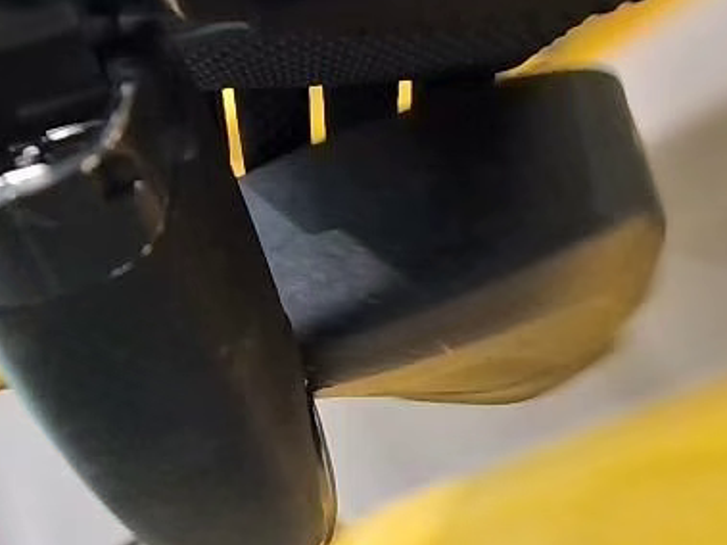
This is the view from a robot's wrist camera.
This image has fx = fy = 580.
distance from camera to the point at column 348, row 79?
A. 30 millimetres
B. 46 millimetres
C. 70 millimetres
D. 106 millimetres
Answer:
C.
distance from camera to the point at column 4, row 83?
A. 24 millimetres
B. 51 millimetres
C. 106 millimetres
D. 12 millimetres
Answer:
B.
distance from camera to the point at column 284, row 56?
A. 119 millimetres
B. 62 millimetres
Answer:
B.
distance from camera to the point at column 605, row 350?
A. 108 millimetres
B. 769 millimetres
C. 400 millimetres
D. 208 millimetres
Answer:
A.
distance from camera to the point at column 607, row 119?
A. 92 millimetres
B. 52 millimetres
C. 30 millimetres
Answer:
A.
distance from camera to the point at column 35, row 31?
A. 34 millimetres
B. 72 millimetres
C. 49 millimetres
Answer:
C.
